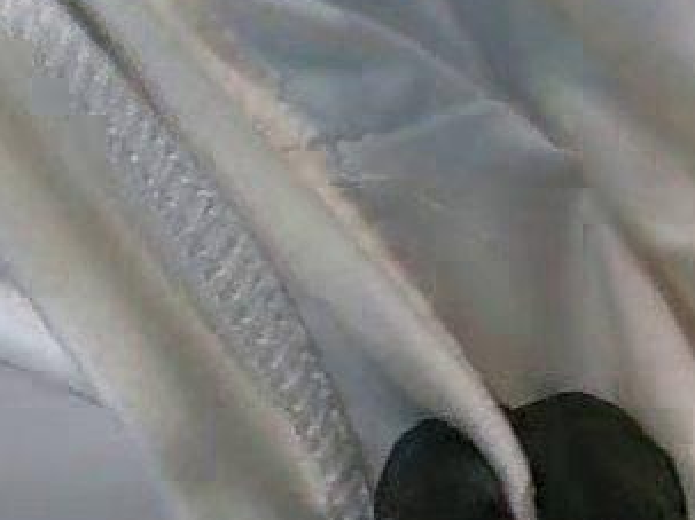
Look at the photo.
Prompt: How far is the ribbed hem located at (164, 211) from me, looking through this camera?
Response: It's roughly 9.5 centimeters from the lens.

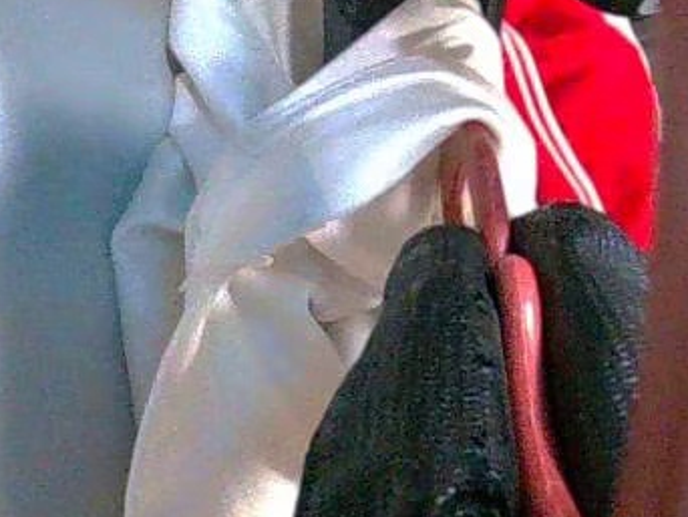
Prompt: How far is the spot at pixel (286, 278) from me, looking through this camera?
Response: It's roughly 13.9 centimeters from the lens.

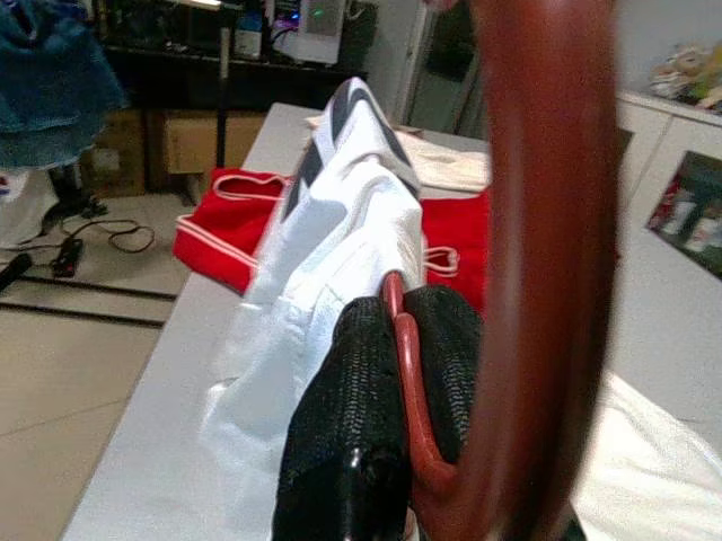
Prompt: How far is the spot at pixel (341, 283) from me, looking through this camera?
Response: It's roughly 11.8 centimeters from the lens.

